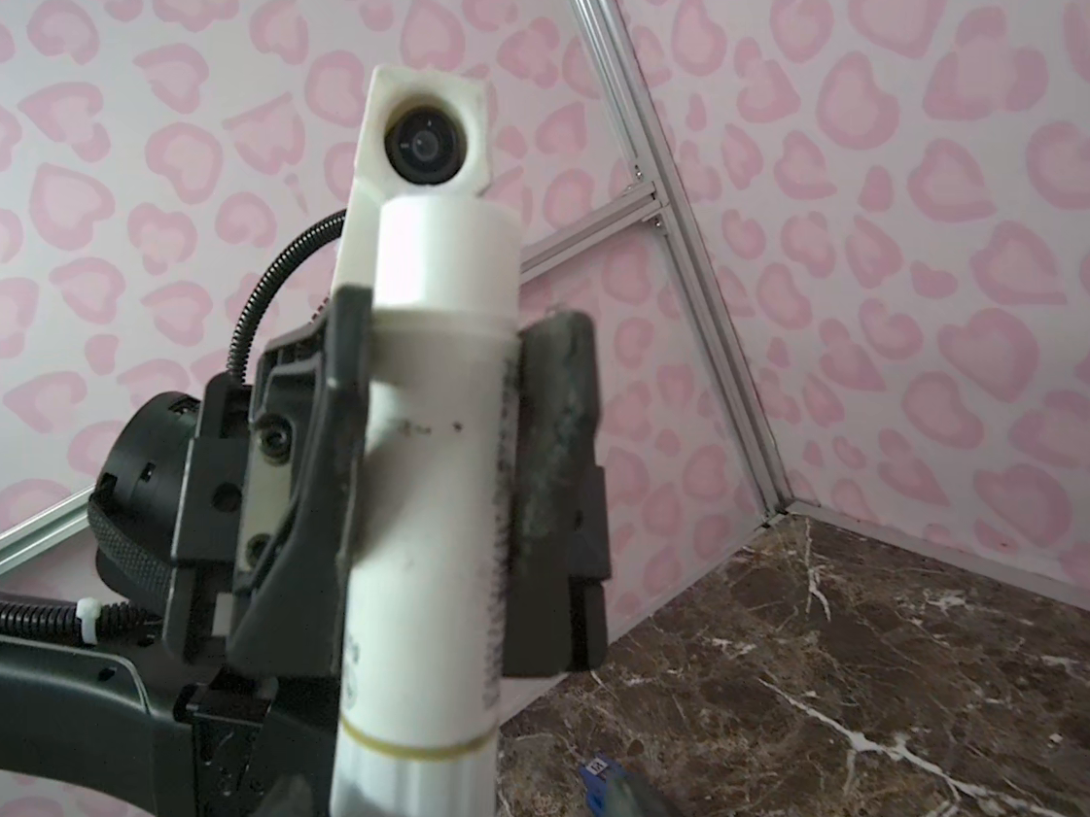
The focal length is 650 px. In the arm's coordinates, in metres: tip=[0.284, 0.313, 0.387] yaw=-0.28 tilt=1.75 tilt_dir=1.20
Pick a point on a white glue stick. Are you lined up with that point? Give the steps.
White glue stick: at (435, 527)
Going straight down, the gripper lands at: (445, 759)
Offset right in the picture ~ 0.012 m
Offset up in the picture ~ 0.004 m
Picture right, in the arm's axes = (cos(yaw), sin(yaw)) = (cos(-0.28), sin(-0.28)) = (0.961, -0.276)
Picture up, in the arm's axes = (-sin(yaw), cos(yaw)) = (0.276, 0.961)
Move = offset right * picture right + offset up * picture up = 0.012 * (0.961, -0.276) + 0.004 * (0.276, 0.961) = (0.013, 0.001) m
New position = tip + move = (0.284, 0.313) + (0.013, 0.001) = (0.297, 0.314) m
Distance to move = sqrt(0.013**2 + 0.001**2) = 0.013 m
Lined up (within 0.02 m)? 0.013 < 0.02, so yes
